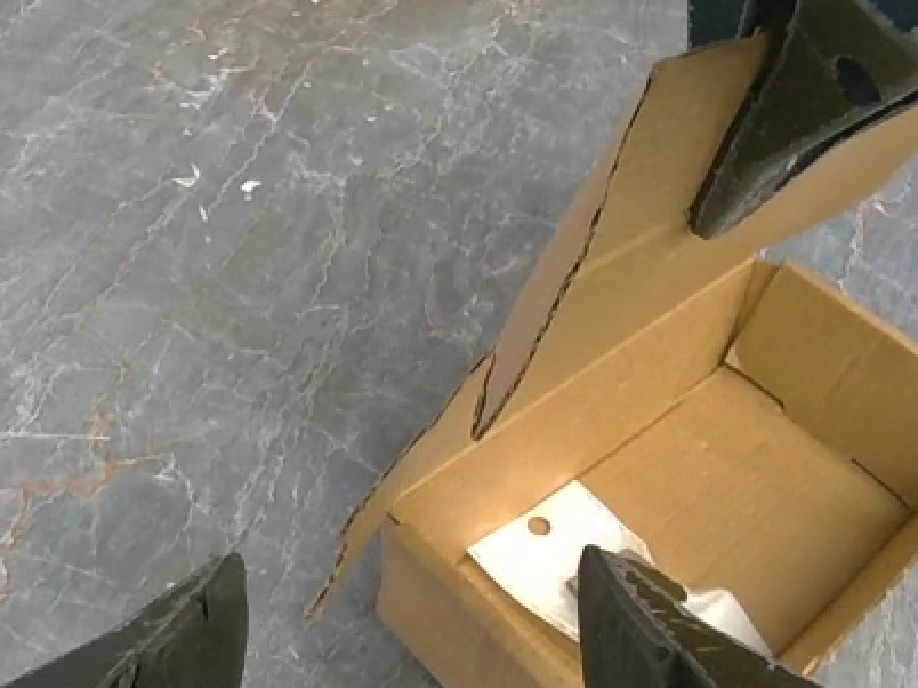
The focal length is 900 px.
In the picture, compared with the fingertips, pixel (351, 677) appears lower.
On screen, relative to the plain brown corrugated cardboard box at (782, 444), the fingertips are lower.
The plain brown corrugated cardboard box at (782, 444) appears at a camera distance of 327 millimetres.
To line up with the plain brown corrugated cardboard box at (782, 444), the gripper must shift right.
